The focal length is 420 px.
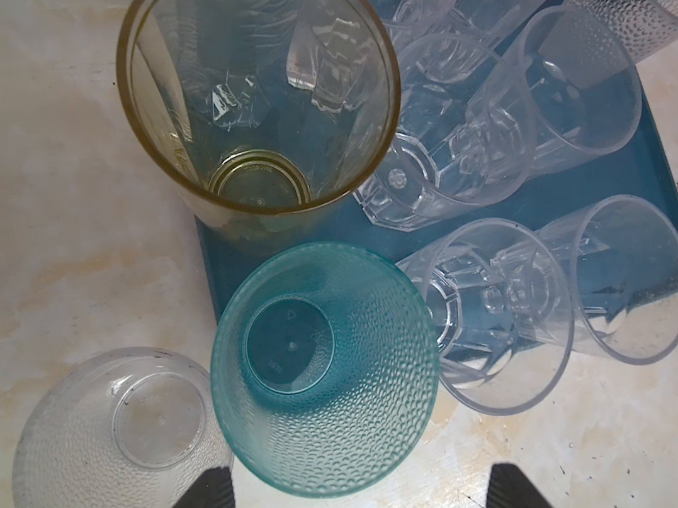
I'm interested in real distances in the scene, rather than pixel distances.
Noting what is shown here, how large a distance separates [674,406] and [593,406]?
0.08 metres

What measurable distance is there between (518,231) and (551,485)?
0.624ft

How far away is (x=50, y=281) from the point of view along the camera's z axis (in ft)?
0.74

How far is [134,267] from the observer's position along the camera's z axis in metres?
0.24

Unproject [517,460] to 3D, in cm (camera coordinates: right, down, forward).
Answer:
(12.2, 13.1, 28.1)

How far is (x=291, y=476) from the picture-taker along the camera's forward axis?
0.454ft

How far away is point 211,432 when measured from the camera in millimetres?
229

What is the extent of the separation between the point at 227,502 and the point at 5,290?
0.19 metres

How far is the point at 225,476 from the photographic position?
9.9 cm

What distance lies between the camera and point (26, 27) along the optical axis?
0.808 feet

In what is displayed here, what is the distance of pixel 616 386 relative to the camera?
0.31 meters

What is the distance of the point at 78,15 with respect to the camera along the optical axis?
0.837ft

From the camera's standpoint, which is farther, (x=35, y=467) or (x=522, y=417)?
(x=522, y=417)

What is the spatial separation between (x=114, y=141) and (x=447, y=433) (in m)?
0.26

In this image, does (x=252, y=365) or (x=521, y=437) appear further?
(x=521, y=437)

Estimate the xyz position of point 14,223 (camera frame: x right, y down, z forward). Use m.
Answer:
(-0.168, -0.015, 0.228)

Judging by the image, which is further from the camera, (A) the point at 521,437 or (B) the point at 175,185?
(A) the point at 521,437
